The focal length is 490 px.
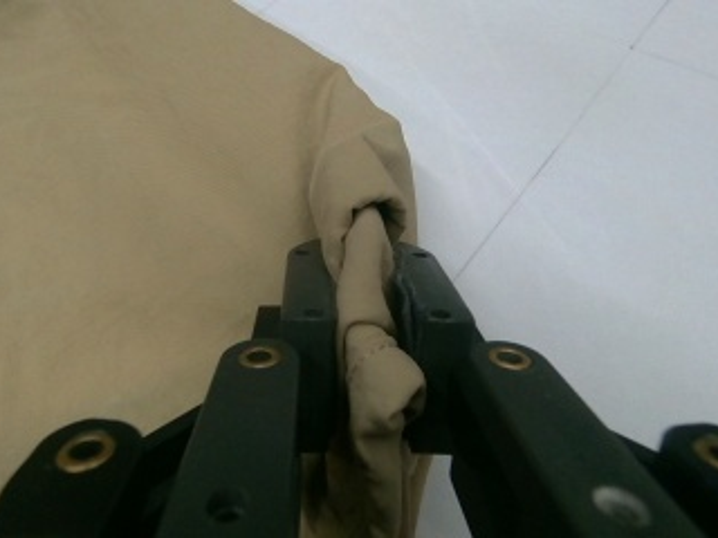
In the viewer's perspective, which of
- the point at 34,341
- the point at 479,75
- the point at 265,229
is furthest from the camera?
the point at 479,75

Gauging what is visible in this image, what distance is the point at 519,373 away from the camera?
0.066 metres

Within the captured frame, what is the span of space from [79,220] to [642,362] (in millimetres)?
136

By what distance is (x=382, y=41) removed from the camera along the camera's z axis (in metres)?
0.176

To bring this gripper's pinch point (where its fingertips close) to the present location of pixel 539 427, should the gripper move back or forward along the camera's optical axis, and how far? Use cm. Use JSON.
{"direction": "back", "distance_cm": 5.7}

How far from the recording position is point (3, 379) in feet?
0.299

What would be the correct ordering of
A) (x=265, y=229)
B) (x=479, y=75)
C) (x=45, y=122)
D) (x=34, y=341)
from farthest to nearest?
(x=479, y=75) → (x=45, y=122) → (x=265, y=229) → (x=34, y=341)

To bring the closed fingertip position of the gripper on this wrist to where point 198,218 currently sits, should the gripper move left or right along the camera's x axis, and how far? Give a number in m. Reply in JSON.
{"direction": "left", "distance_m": 0.039}

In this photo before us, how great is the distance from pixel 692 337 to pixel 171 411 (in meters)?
0.117

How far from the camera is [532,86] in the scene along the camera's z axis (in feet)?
0.540

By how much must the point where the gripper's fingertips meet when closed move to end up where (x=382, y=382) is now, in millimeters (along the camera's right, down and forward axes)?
(4, 9, -44)

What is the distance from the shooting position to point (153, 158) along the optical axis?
0.128 meters

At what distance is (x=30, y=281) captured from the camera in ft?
0.336

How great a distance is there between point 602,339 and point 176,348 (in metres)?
0.096

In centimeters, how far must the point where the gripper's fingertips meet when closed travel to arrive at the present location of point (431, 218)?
3.6

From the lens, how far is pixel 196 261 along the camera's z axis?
10.9cm

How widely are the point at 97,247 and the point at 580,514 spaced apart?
0.350 feet

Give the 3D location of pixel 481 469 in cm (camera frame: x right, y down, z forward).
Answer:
(1.5, 2.5, 6.2)

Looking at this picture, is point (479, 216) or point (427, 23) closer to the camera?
point (479, 216)

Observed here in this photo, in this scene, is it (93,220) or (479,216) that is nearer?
(93,220)

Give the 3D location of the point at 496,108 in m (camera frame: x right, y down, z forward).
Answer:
(0.043, -0.051, 0.159)

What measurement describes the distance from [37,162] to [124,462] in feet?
0.365

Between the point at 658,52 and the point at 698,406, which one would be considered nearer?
the point at 698,406

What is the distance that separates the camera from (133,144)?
13.1 centimetres

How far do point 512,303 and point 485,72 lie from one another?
0.088 meters

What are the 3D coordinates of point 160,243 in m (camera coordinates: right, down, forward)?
(-0.047, -0.006, 0.111)

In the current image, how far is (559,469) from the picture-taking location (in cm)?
5.0
